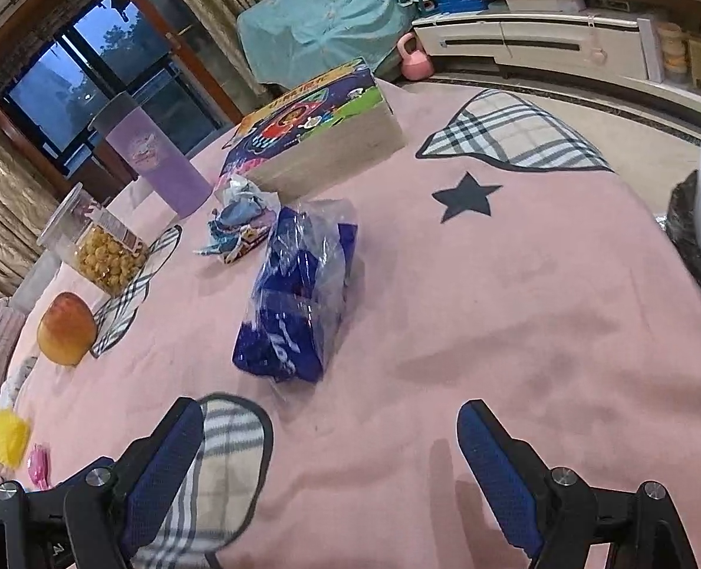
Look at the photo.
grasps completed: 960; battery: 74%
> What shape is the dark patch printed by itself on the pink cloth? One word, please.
Star
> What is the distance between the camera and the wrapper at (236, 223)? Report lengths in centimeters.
approximately 28.3 centimetres
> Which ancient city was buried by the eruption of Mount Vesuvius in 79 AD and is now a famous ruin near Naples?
The city was Pompeii.
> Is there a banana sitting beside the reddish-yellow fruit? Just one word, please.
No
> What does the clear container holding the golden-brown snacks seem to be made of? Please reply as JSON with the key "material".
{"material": "plastic"}
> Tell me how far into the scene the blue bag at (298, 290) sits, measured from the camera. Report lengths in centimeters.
approximately 17.5 centimetres
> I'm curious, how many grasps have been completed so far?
So far, 960 grasps have been completed.
